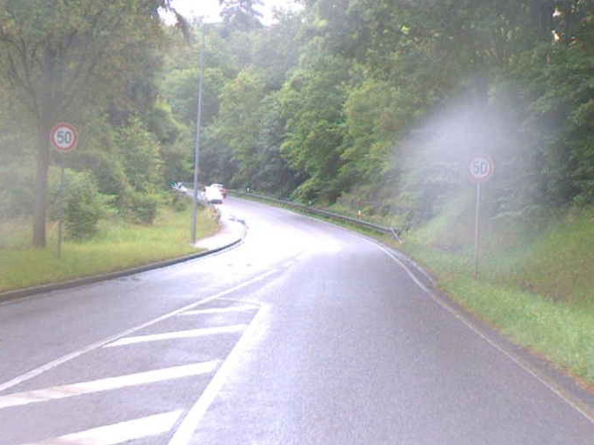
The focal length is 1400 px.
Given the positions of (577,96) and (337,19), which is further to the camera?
(337,19)

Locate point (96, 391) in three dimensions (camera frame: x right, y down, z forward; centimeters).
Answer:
(-166, 133, 1179)

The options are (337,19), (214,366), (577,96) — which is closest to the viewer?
(214,366)

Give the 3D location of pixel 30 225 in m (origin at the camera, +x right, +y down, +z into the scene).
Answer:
(-7.26, 0.07, 38.91)

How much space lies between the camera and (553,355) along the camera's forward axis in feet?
48.1

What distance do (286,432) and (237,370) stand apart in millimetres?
3834

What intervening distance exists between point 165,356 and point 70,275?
548 inches

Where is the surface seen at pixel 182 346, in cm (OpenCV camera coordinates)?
(-127, 131, 1568)

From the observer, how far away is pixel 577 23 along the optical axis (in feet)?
170

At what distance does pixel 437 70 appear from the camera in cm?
5157

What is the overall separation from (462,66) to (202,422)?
48864mm

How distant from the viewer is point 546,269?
1376 inches

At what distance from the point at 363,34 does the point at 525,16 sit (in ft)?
22.6

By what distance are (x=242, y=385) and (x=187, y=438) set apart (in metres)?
2.90

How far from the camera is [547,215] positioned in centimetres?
4600

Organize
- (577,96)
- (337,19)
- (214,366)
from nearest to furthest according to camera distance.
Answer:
(214,366) → (577,96) → (337,19)

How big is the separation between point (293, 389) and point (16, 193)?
35.9m

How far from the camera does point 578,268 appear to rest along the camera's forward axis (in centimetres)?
3315

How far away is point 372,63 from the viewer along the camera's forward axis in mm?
61256

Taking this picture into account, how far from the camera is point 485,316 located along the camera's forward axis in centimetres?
2050

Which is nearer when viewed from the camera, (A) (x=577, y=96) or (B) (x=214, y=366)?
(B) (x=214, y=366)

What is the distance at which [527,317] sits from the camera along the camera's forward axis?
62.2 ft
